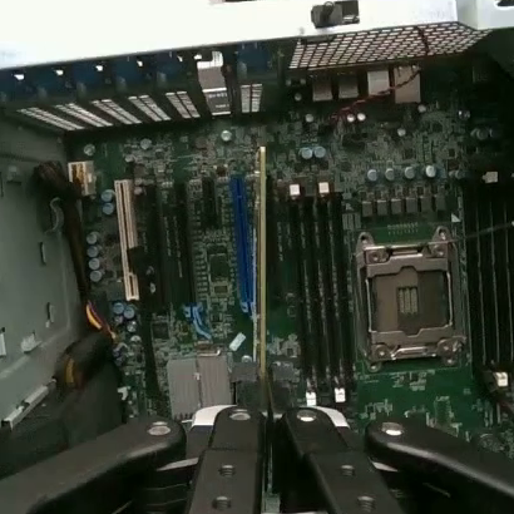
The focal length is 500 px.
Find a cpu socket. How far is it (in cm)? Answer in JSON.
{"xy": [408, 283], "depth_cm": 35.5}
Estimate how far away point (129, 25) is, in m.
0.205
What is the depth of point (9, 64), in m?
0.207
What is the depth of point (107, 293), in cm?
36.2
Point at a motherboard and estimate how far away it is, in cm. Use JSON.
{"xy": [314, 252], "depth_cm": 35.7}
